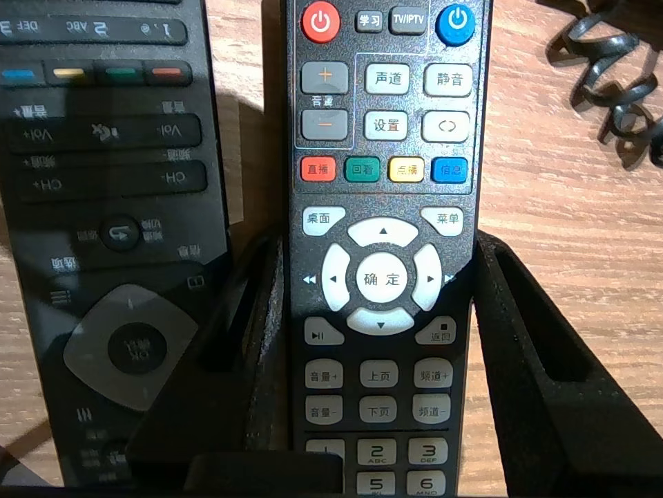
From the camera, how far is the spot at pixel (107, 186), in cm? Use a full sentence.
From where the picture was taken, the spot at pixel (107, 186) is about 11.2 cm away.
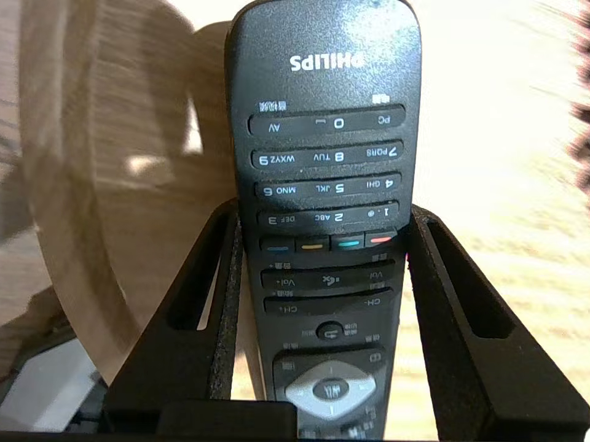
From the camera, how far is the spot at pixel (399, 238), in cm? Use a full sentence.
From where the picture was taken, the spot at pixel (399, 238) is about 10.6 cm away.
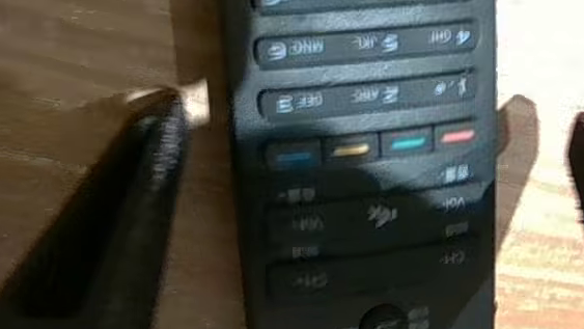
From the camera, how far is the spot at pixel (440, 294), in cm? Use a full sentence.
From where the picture was taken, the spot at pixel (440, 294) is about 9.7 cm away.
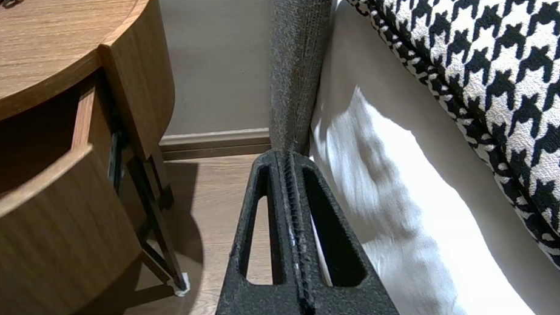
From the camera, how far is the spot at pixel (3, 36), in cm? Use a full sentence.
From where the picture was taken, the spot at pixel (3, 36) is about 36.4 cm away.
